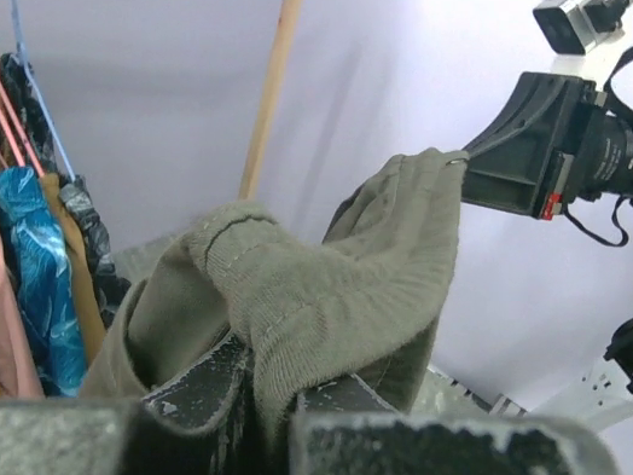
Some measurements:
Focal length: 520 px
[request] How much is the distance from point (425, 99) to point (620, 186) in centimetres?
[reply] 54.4
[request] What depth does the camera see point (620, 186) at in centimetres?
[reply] 39.4
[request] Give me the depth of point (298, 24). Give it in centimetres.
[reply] 100.8
